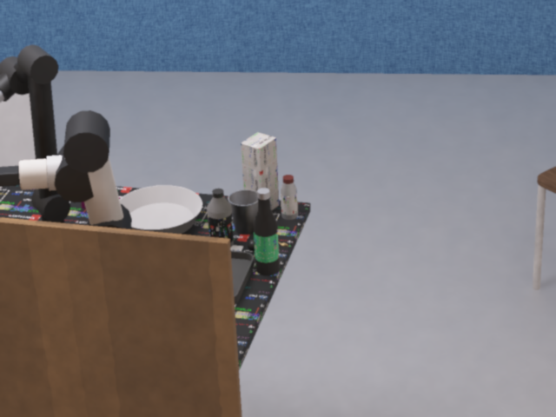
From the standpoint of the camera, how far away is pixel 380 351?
489.2 centimetres

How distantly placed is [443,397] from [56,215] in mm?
1573

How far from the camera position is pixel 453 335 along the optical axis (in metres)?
4.953

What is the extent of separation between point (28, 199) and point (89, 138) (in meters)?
0.812

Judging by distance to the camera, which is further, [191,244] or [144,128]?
[144,128]

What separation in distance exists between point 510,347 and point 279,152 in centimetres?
169.2

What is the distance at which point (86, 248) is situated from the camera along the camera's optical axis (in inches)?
125.47

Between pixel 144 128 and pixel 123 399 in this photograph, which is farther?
pixel 144 128

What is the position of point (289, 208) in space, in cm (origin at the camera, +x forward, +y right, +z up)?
(384.6, 3.2, -0.1)

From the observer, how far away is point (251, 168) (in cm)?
382.9

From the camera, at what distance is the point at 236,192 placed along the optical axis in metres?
3.812

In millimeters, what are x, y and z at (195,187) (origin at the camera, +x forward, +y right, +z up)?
(5955, -343, 89)

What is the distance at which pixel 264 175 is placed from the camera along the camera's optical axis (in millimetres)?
3832

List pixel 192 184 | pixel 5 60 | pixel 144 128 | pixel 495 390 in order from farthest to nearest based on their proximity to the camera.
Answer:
1. pixel 144 128
2. pixel 192 184
3. pixel 495 390
4. pixel 5 60

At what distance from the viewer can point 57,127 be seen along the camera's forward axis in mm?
6499

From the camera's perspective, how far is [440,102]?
21.521 ft

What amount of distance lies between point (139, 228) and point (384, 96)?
9.986ft
